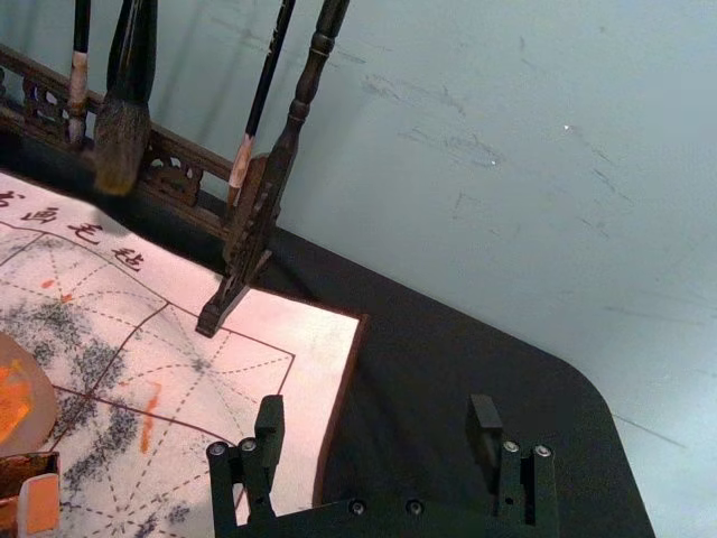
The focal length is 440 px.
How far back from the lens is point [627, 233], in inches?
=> Roughly 14.3 inches.
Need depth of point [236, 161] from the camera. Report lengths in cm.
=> Maybe 27.7 centimetres.
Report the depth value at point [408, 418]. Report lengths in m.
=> About 0.306 metres.
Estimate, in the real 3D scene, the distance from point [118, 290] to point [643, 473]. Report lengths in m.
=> That's roughly 0.540 metres.
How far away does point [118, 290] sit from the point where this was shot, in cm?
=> Point [118, 290] sits about 30.0 centimetres away.
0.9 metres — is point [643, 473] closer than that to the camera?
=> Yes
